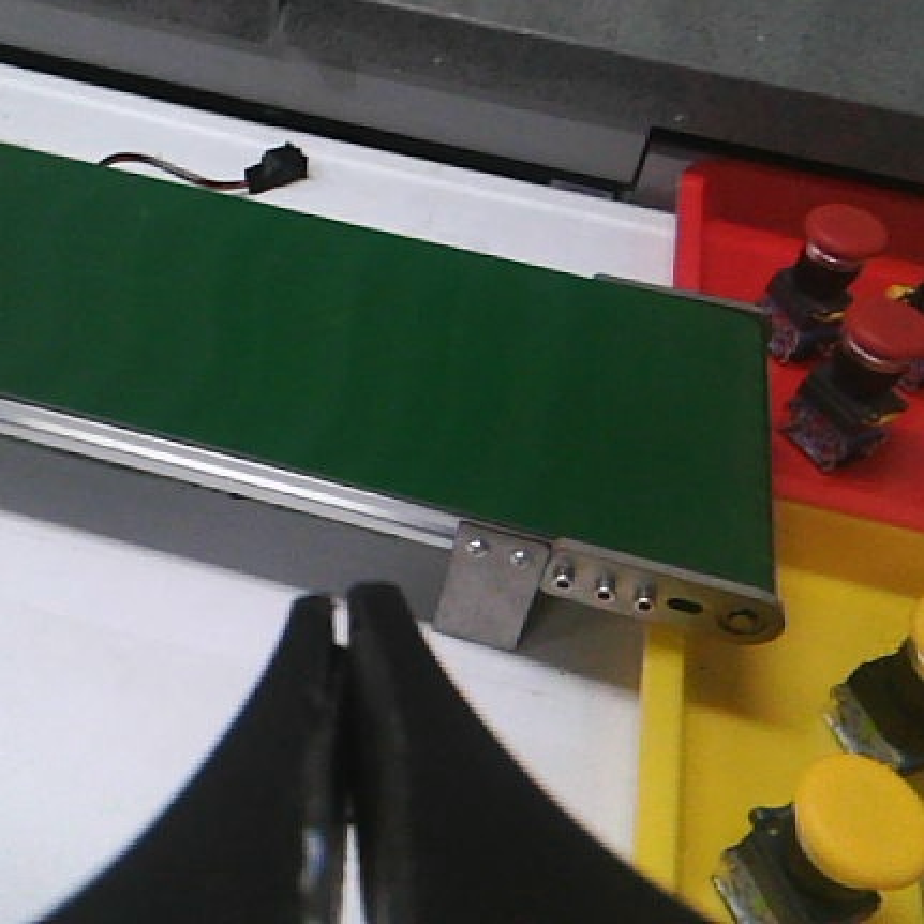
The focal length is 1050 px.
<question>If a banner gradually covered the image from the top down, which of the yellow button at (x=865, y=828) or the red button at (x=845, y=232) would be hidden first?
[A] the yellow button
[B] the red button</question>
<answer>[B] the red button</answer>
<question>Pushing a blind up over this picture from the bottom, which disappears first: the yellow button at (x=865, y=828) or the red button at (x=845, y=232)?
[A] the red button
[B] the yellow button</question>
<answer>[B] the yellow button</answer>
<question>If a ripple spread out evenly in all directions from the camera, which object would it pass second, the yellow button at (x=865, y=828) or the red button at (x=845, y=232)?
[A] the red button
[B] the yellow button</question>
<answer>[A] the red button</answer>
